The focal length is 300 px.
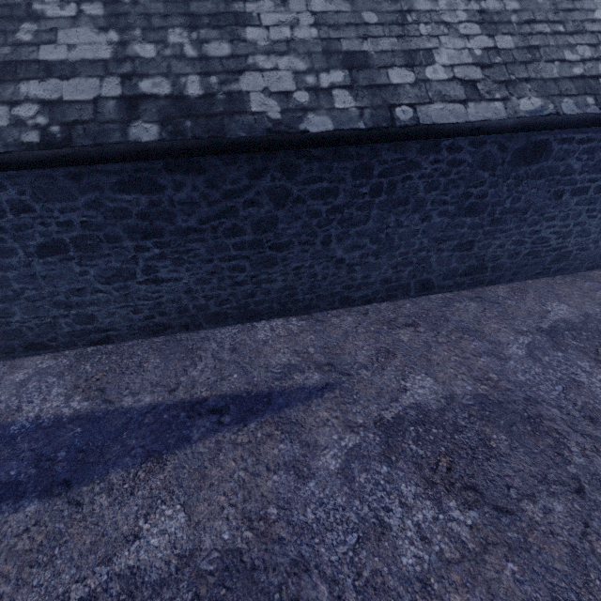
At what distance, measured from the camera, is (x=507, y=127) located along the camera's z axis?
410 centimetres

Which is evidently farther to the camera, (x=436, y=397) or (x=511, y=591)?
(x=436, y=397)

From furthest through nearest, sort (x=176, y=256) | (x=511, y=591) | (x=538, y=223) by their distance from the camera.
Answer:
(x=538, y=223)
(x=176, y=256)
(x=511, y=591)

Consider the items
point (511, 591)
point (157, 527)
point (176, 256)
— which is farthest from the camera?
point (176, 256)

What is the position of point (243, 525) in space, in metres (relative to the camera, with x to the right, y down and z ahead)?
(-0.54, 2.12, 2.83)

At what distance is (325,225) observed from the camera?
4574 mm

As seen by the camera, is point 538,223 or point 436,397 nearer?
point 436,397

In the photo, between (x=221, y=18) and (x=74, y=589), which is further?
(x=221, y=18)

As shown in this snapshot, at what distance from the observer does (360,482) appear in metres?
3.10

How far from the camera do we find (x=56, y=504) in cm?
304

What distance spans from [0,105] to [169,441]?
4231 mm

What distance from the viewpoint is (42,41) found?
3.56 meters

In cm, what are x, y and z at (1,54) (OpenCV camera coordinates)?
(-345, -283, 346)

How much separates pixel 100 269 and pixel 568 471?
20.2ft

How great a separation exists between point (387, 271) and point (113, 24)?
16.6 feet

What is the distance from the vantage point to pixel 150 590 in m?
2.49

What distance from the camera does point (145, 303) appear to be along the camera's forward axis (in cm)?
471

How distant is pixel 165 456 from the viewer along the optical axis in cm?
340

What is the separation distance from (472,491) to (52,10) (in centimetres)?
726

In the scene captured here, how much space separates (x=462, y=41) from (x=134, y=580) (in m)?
7.31

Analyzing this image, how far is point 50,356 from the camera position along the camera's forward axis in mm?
4809

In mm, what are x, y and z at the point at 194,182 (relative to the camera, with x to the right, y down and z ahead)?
(-1366, -1524, 3885)

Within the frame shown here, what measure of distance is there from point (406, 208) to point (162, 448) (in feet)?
15.3
